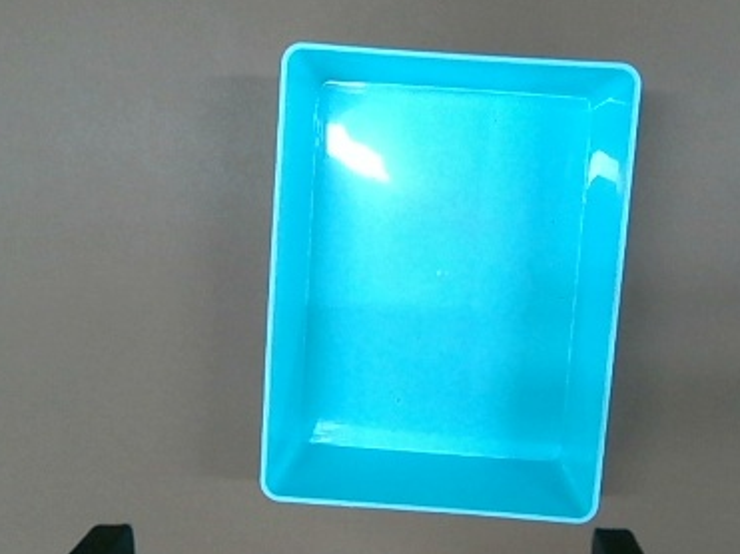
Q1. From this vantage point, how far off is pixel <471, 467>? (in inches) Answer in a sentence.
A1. From where the picture was taken, pixel <471, 467> is about 24.3 inches away.

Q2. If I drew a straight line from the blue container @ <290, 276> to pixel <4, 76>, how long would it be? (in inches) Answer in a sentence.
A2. The direct distance between the blue container @ <290, 276> and pixel <4, 76> works out to 11.4 inches.

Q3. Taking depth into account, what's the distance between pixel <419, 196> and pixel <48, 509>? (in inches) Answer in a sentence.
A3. Going straight from pixel <419, 196> to pixel <48, 509> covers 16.3 inches.

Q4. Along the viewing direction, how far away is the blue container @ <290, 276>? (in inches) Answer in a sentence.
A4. The z-distance from the camera to the blue container @ <290, 276> is 22.7 inches.

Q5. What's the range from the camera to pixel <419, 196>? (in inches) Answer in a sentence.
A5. The distance from the camera to pixel <419, 196> is 24.4 inches.

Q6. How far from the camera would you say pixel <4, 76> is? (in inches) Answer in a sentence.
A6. Relative to the camera, pixel <4, 76> sits at a depth of 25.0 inches.

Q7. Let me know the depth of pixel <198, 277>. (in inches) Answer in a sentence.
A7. In camera coordinates, pixel <198, 277> has a depth of 25.3 inches.

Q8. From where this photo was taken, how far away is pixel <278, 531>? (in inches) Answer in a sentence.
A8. The camera sees pixel <278, 531> at a depth of 26.0 inches.

